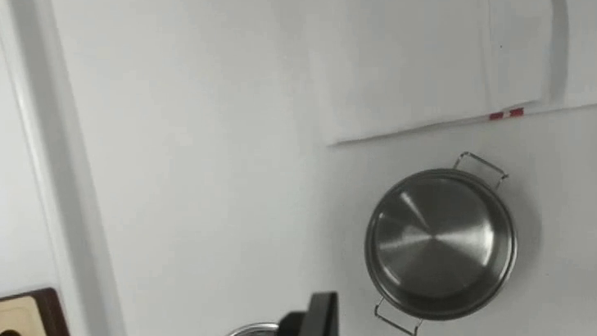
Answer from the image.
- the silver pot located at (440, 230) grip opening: 10.5 cm
